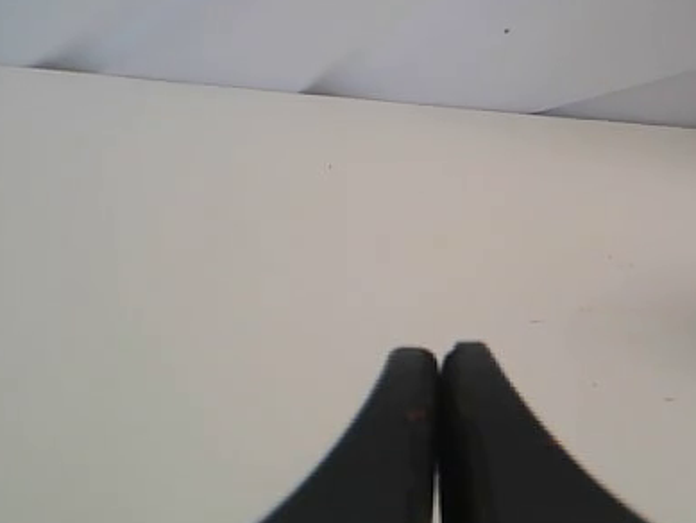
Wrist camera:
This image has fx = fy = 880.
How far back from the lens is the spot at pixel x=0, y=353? about 39.5 centimetres
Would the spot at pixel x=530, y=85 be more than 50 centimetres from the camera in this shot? yes
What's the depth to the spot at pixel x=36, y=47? about 65.1 centimetres
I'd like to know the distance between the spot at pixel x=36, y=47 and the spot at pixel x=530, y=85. about 36.0 centimetres
